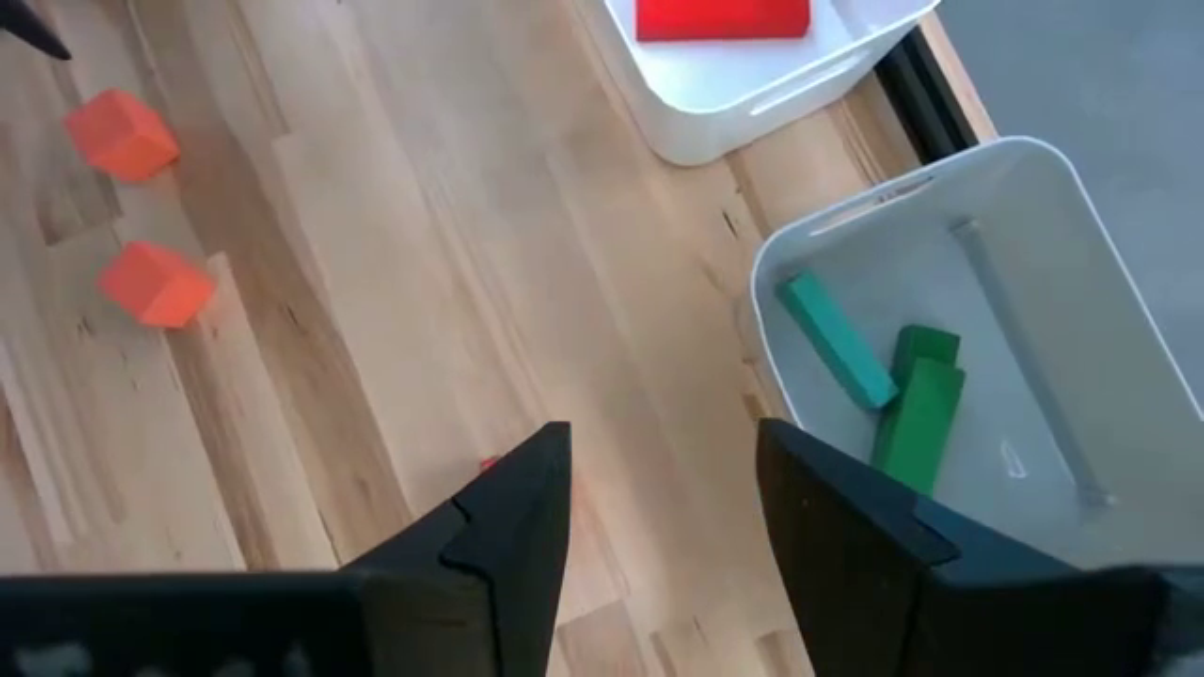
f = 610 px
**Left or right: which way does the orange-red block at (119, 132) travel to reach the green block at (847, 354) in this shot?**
right

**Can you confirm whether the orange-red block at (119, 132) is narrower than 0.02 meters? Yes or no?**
no

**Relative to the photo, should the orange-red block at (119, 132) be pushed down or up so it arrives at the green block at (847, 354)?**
down

